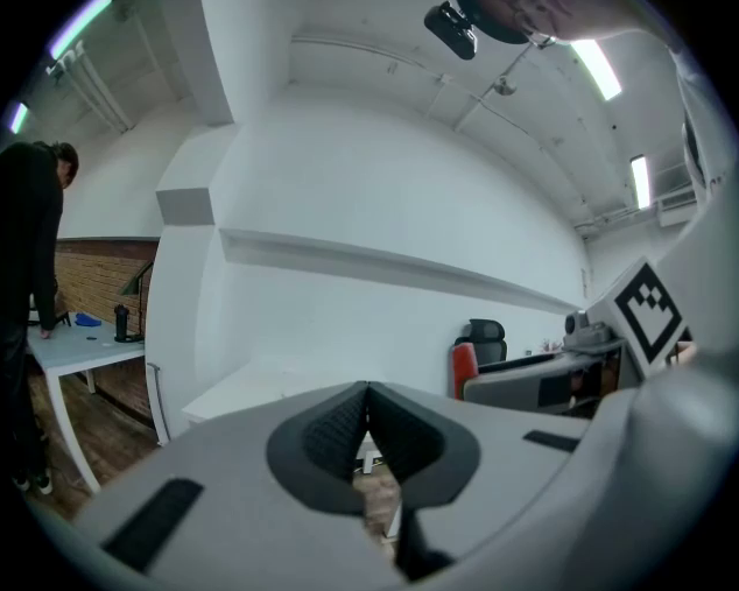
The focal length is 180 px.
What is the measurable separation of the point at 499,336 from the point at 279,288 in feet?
5.202

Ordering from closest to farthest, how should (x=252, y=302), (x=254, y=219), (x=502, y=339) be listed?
(x=254, y=219)
(x=252, y=302)
(x=502, y=339)

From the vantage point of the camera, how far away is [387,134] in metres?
1.077

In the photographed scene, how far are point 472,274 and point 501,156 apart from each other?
177.3 centimetres

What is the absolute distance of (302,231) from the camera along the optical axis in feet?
2.828

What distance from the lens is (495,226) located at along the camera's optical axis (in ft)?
4.107

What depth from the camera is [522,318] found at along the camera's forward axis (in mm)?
1467

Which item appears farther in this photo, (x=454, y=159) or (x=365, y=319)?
(x=454, y=159)

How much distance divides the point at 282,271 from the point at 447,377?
52.59 inches

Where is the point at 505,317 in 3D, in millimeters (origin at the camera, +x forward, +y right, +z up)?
(1387, 1261, -206)

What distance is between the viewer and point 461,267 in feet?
3.589

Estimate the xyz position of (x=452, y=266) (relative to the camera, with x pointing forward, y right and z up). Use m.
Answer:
(1.083, 0.548, 0.193)

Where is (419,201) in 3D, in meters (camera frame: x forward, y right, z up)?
(1.064, 0.328, 0.630)

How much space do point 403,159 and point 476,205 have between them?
68.5cm

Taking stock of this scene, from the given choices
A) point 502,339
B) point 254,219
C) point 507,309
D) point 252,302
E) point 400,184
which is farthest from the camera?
point 507,309

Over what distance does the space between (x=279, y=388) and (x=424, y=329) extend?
3.057ft

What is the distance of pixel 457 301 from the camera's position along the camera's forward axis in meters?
1.250

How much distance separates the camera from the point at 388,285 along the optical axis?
1.120 meters

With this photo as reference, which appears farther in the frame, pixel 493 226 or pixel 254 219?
pixel 493 226

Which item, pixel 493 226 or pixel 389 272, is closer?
pixel 389 272

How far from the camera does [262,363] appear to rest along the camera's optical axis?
2.909 feet

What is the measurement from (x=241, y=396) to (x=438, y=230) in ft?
4.430

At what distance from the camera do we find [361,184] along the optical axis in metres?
0.973
